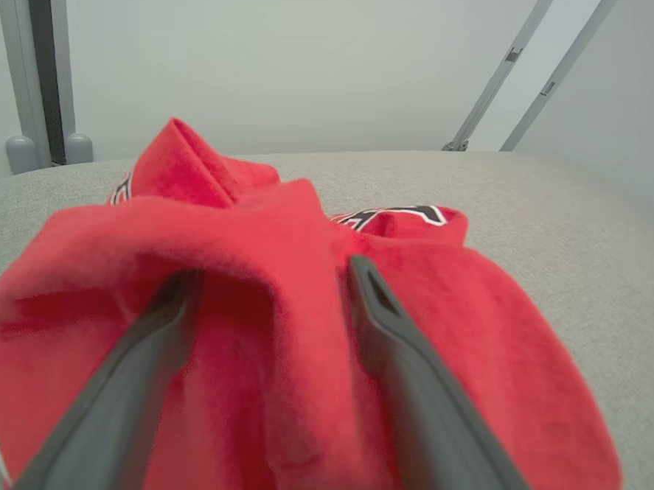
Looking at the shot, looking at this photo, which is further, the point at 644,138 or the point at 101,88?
the point at 644,138

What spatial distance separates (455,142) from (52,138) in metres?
1.09

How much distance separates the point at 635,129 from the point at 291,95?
28.68 inches

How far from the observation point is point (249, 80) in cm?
63.0

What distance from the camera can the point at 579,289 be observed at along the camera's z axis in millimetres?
386

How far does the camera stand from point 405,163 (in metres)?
0.53

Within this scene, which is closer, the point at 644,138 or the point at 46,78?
the point at 46,78

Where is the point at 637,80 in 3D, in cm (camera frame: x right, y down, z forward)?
(64.4, -34.2, 79.9)

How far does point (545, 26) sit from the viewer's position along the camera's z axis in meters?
0.95

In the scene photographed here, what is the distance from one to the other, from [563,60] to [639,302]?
2.520ft

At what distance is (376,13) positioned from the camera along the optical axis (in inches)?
26.97

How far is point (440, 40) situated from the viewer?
32.77 inches

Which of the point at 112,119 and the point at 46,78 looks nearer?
the point at 46,78

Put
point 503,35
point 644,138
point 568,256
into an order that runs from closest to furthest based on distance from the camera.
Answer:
point 568,256
point 644,138
point 503,35

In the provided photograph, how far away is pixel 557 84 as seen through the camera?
0.95 m

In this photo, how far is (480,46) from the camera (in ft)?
3.05

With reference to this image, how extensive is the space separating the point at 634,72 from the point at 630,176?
21.6 centimetres

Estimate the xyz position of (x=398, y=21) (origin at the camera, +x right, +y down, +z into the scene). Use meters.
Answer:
(0.140, -0.445, 0.727)

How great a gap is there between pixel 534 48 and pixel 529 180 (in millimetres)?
605

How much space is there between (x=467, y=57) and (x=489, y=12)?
3.96 inches

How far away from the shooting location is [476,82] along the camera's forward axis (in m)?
1.03

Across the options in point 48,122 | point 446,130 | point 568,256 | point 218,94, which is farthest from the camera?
point 446,130

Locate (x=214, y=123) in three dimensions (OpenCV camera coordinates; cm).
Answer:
(-20.9, -22.8, 64.9)
